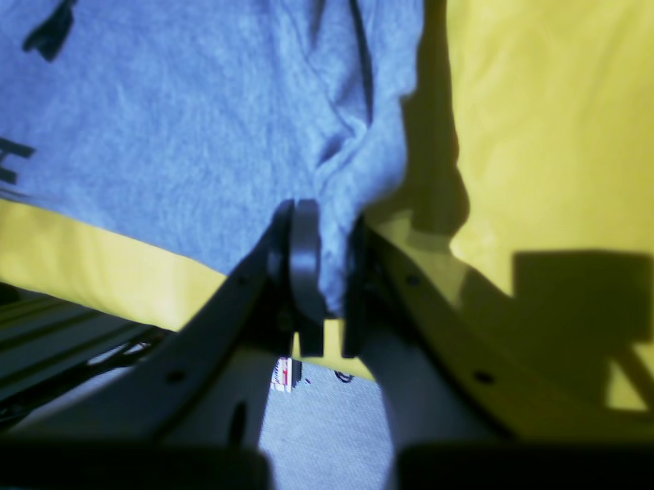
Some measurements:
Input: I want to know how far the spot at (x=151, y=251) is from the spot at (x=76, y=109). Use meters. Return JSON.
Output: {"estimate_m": 0.080}
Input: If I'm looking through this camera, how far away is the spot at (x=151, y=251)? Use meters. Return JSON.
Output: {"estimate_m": 0.194}
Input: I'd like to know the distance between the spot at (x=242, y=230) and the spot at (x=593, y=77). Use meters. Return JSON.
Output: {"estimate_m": 0.144}
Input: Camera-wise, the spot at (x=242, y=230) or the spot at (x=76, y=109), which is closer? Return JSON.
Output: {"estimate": "spot at (x=242, y=230)"}
